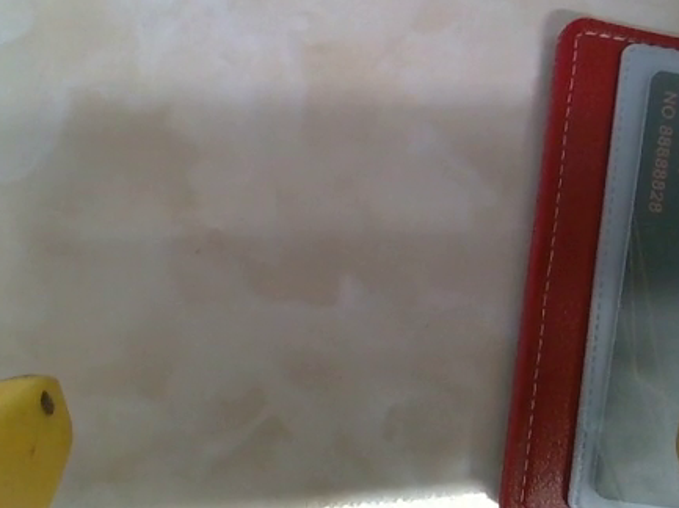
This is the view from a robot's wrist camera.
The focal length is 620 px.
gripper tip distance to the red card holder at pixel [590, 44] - 3 in
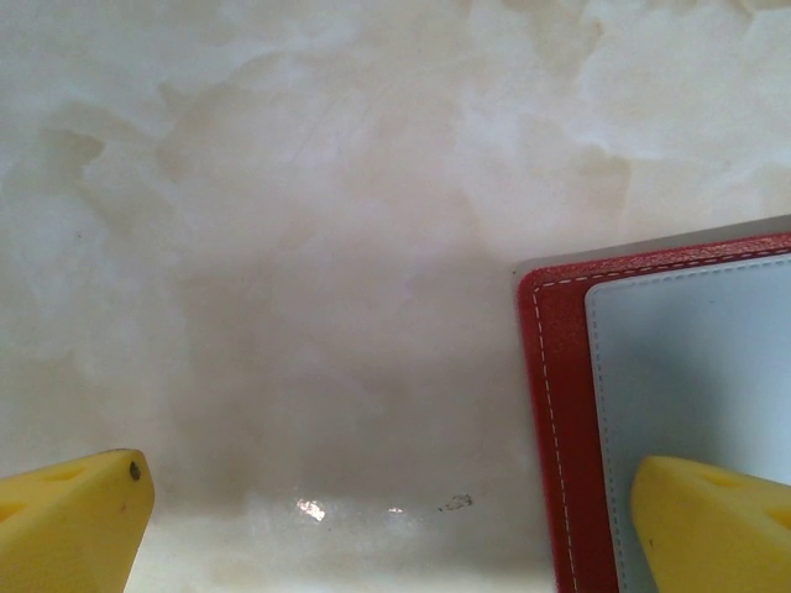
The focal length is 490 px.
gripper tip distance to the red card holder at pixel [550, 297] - 2 in
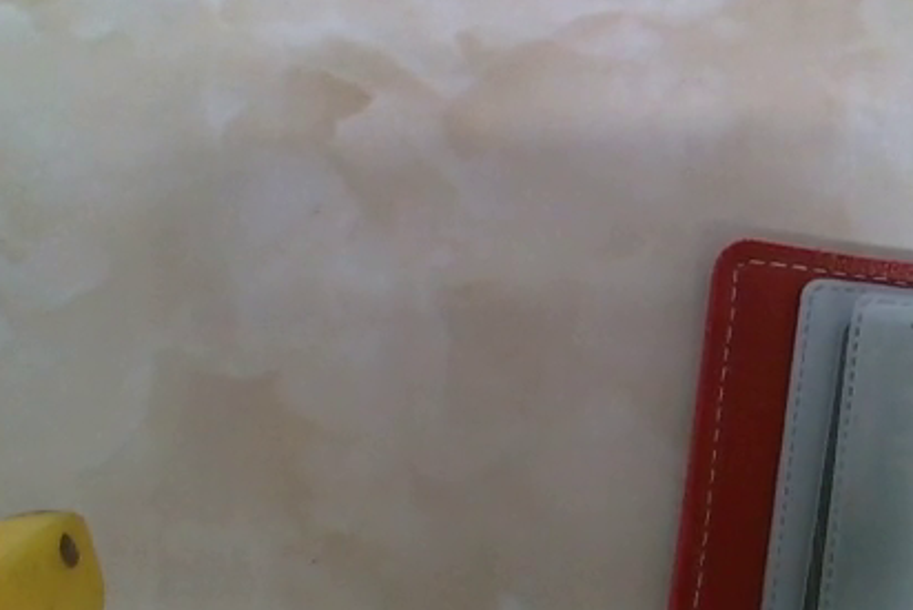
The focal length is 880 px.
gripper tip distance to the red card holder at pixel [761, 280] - 2 in
